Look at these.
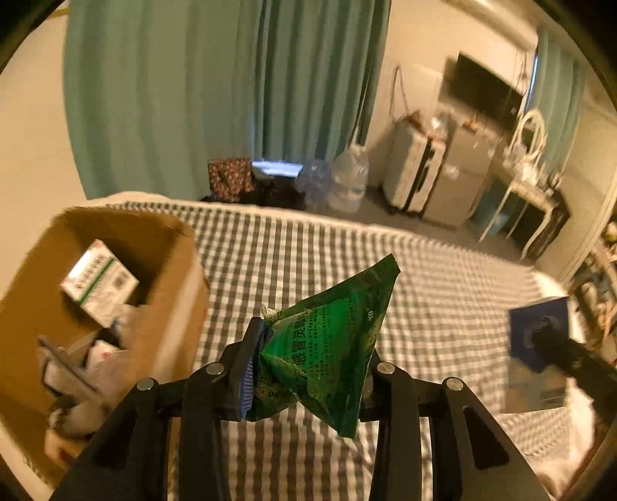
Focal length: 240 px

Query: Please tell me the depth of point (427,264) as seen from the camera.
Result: 0.4 m
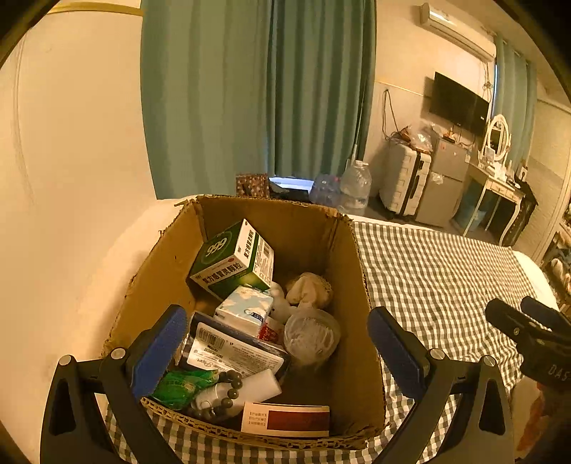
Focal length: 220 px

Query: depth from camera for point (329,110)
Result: 1.6 m
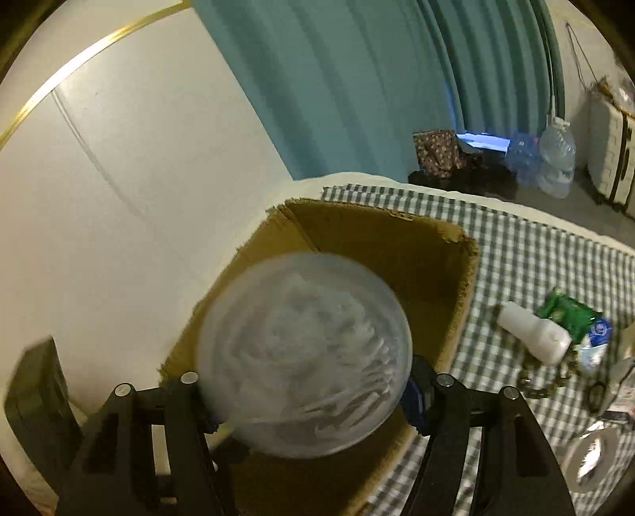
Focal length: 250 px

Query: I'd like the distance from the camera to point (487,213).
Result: 0.3 m
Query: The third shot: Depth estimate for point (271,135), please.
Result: 0.6 m
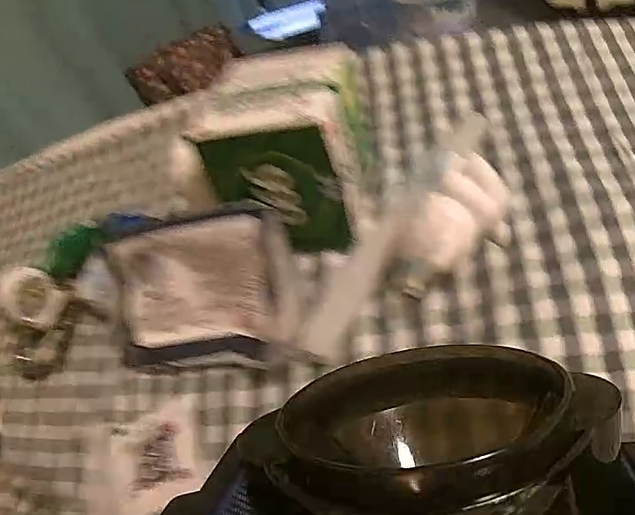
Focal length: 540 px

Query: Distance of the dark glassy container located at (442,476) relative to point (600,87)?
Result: 0.3 m
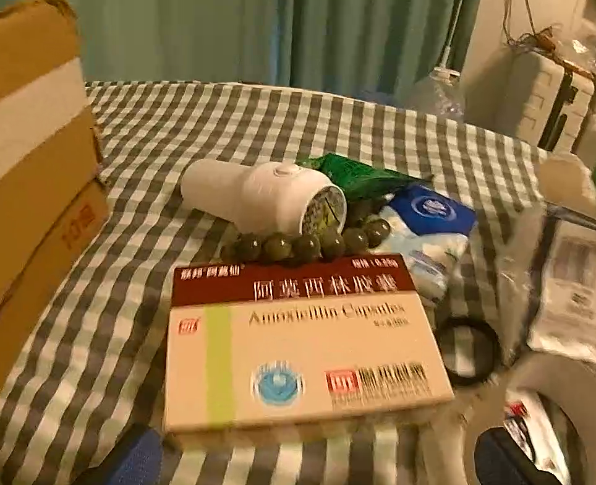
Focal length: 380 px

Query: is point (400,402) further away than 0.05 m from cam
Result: yep
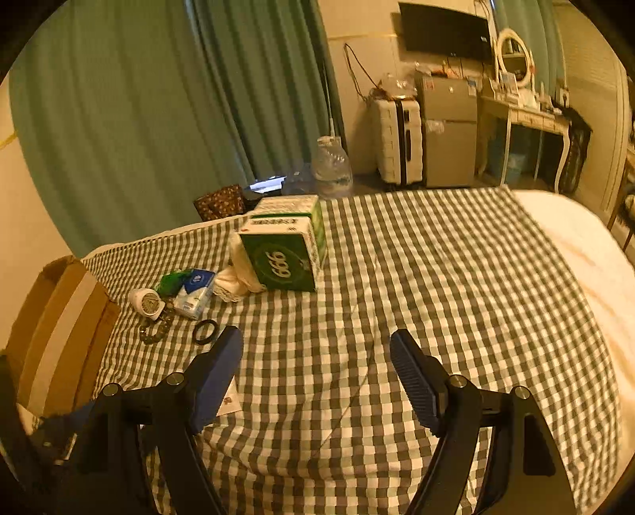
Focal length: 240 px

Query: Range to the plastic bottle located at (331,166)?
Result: 1.3 m
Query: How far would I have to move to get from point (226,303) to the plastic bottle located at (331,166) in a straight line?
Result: 1.2 m
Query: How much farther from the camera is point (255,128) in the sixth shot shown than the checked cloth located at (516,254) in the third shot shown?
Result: 1.4 m
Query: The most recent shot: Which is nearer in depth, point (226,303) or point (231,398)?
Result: point (231,398)
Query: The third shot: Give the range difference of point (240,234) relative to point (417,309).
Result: 0.2 m
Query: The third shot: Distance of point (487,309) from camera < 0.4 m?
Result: yep
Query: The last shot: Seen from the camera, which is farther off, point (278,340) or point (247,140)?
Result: point (247,140)
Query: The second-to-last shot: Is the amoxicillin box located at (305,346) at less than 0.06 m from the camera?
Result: nope
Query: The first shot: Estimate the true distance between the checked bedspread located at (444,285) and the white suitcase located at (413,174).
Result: 1.3 m
